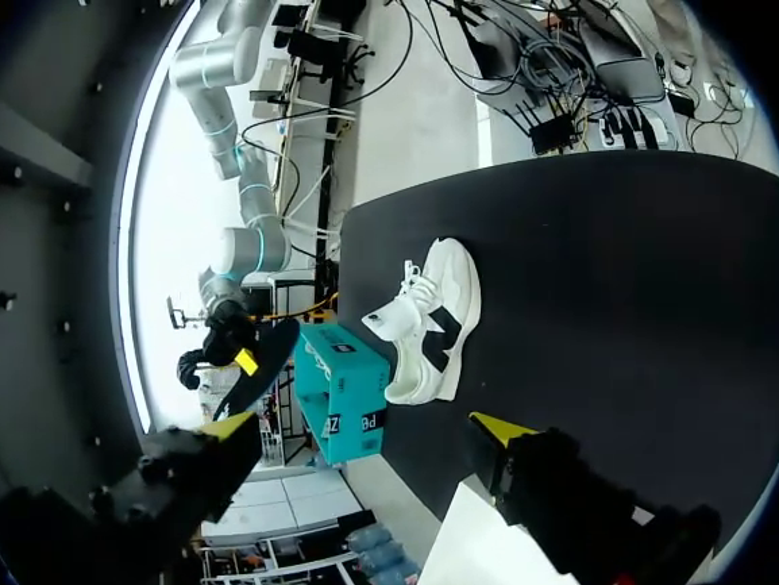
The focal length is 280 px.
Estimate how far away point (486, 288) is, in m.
0.414
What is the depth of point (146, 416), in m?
2.583
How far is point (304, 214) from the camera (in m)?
3.437
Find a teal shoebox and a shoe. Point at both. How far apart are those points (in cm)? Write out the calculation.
Teal shoebox: at (340, 377), depth ≈ 63.3 cm
Shoe: at (430, 320), depth ≈ 43.1 cm
Gap in the image plane ≈ 20.4 cm
Depth gap = 63.3 - 43.1 = 20.2 cm
Total distance = sqrt(gap in the image plane^2 + depth gap^2) = sqrt(20.4^2 + 20.2^2) = 28.7 cm
